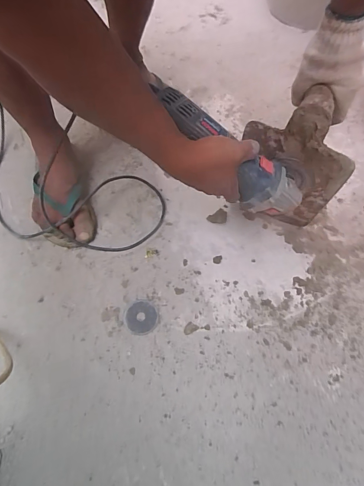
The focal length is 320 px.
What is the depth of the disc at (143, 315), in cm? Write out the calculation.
Endpoints: (141, 300), (141, 335)
True span ≈ 6.2 cm
Span in pixels = 335 - 300 = 35 px
Depth = focal length * true span / span in pixels = 320 * 6.2 / 35 = 56.7 cm
